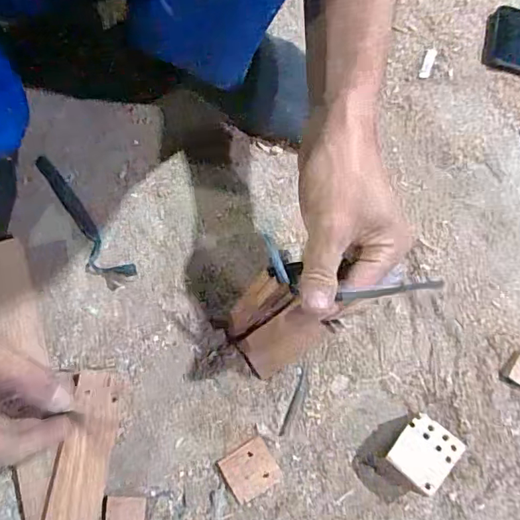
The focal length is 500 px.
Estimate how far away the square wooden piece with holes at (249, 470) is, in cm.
37.8
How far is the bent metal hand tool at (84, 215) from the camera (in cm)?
44.5
